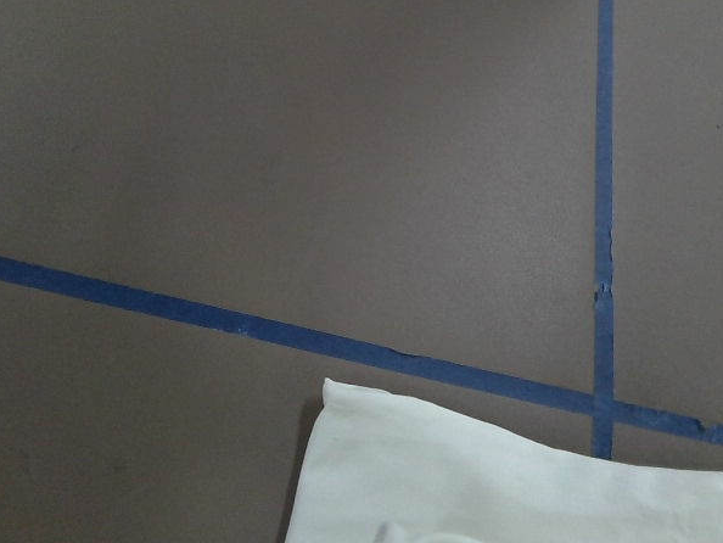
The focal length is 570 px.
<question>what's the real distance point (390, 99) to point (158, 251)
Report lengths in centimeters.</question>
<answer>About 14.5 cm</answer>
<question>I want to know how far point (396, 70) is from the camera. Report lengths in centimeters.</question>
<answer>About 31.6 cm</answer>
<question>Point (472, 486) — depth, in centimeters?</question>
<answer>About 22.7 cm</answer>
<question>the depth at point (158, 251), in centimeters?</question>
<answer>About 25.3 cm</answer>
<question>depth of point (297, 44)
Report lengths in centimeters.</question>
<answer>About 31.3 cm</answer>
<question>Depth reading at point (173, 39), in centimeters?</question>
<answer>About 30.1 cm</answer>
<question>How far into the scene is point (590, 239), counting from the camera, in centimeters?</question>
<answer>About 29.2 cm</answer>
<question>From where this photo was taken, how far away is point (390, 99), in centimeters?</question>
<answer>About 30.7 cm</answer>
